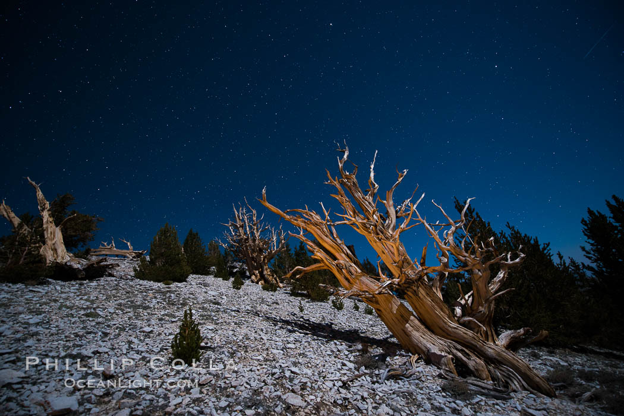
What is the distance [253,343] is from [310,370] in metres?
1.55

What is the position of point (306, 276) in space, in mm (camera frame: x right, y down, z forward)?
(-308, 3760, 12938)

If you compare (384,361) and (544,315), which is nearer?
(384,361)

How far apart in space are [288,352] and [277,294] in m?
7.91

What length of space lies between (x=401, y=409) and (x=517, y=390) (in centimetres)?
248

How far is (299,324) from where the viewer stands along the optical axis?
7.29 metres

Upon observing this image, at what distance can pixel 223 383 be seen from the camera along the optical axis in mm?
3465

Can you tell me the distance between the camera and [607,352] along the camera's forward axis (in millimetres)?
8039

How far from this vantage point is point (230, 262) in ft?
78.1

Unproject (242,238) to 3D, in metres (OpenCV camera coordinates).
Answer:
(-4.73, 2.07, 16.19)

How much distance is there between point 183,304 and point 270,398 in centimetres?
553

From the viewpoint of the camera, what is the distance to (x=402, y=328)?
5.45 meters

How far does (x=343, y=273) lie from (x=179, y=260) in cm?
1032

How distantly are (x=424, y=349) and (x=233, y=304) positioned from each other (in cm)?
632

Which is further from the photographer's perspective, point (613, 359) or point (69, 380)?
point (613, 359)

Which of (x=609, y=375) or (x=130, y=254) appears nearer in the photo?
(x=609, y=375)

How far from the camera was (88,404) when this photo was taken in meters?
2.78

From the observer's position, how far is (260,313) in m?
7.95

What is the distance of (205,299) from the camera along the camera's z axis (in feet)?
28.1

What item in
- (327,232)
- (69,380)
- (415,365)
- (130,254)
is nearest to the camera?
(69,380)

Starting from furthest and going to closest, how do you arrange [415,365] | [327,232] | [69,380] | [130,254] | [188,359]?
1. [130,254]
2. [327,232]
3. [415,365]
4. [188,359]
5. [69,380]

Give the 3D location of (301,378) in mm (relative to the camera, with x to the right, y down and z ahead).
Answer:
(-178, 2765, 3832)

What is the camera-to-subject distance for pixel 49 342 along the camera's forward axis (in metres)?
3.96
